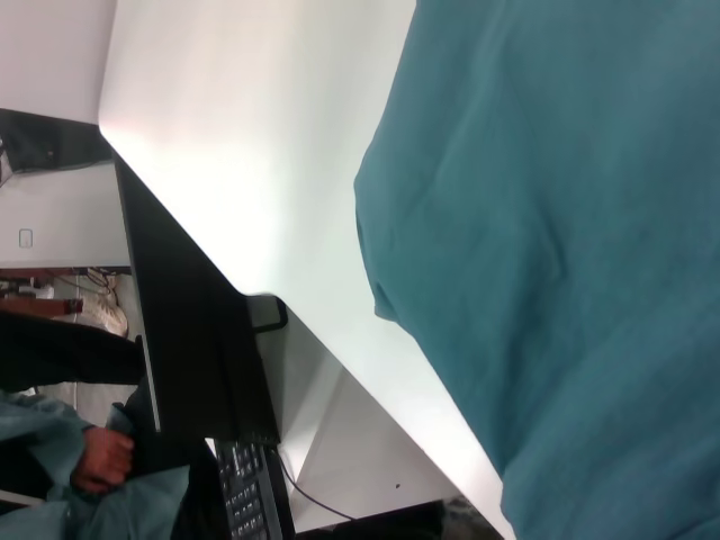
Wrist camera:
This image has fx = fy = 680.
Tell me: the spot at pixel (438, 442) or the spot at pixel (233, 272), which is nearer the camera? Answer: The spot at pixel (438, 442) is closer.
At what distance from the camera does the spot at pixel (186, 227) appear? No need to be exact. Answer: The spot at pixel (186, 227) sits about 58 centimetres away.
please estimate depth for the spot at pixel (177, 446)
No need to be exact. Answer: I'd say 126 centimetres.
